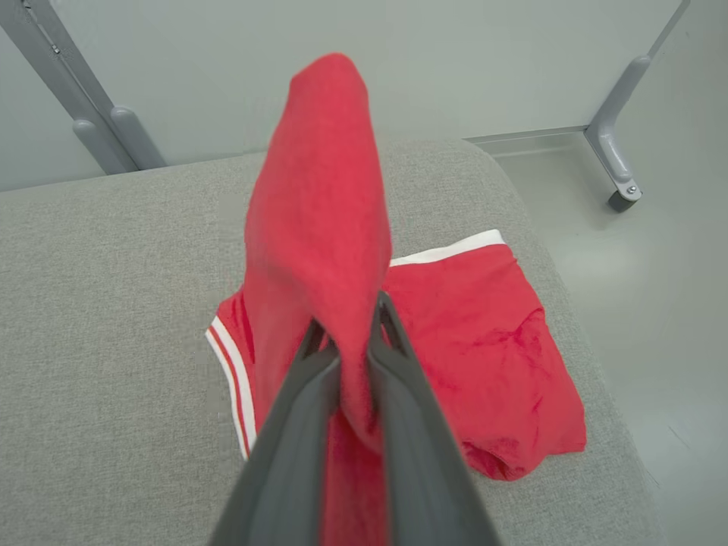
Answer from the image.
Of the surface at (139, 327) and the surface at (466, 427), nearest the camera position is the surface at (466, 427).
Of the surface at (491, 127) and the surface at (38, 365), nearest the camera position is the surface at (38, 365).
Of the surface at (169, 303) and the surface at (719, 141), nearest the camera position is the surface at (169, 303).
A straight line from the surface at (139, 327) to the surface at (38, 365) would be 0.080 meters long.
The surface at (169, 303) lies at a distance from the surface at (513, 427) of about 0.274 meters.
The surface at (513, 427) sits 0.241 meters from the camera.
